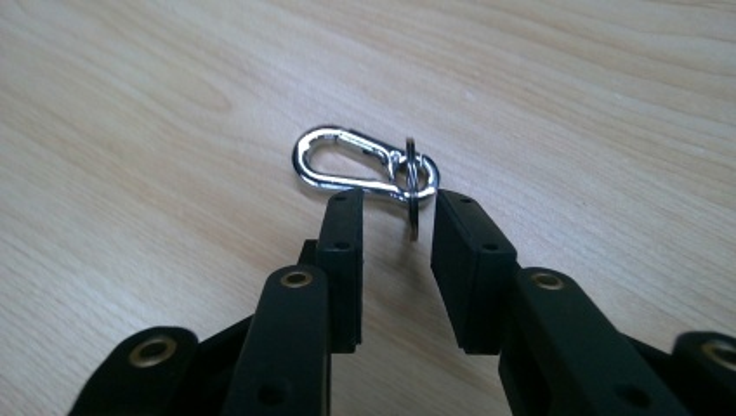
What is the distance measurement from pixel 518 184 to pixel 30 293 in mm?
157

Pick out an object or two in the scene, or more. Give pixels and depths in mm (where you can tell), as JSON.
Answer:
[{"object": "key ring", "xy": [414, 203]}, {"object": "silver carabiner clip", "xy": [301, 162], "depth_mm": 126}]

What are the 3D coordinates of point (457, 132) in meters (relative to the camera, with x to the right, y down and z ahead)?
(0.032, -0.026, 0.133)

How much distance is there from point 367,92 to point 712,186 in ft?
0.405

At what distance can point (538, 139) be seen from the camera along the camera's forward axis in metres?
0.133

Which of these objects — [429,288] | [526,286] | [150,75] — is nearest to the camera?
[526,286]

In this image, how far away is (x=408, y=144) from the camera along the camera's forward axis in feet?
0.408

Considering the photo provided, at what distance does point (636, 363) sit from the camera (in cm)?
5.2

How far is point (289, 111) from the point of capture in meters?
0.134

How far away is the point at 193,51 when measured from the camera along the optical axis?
0.142 m

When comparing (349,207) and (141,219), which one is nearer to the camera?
(349,207)

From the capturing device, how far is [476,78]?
0.140 meters

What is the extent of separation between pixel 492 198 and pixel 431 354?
5.4 centimetres

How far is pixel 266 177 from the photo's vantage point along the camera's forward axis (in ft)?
0.415

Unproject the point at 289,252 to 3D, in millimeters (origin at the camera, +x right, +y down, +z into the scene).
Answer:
(-25, 14, 119)

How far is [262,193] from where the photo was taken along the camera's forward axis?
12.5 centimetres

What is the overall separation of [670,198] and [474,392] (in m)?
0.093

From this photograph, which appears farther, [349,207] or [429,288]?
[429,288]
